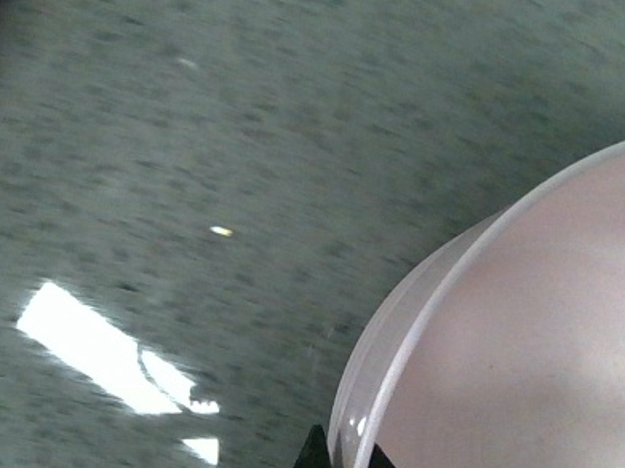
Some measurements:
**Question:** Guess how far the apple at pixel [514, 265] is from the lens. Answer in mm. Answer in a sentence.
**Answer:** I can't spot any apple.

